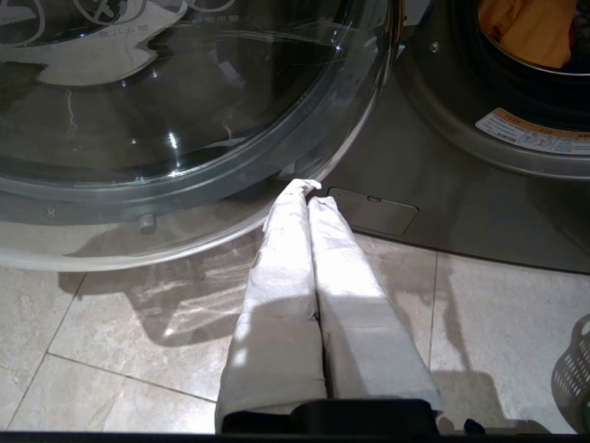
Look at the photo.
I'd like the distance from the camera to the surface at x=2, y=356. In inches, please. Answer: Around 25.9 inches.
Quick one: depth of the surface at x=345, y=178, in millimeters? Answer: Around 661 millimeters.
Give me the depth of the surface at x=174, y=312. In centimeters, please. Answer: Around 71.3 centimeters.
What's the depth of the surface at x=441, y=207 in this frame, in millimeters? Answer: Around 673 millimeters.
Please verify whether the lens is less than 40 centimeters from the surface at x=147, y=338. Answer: No.
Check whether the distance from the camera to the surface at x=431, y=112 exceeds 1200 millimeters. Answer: No.
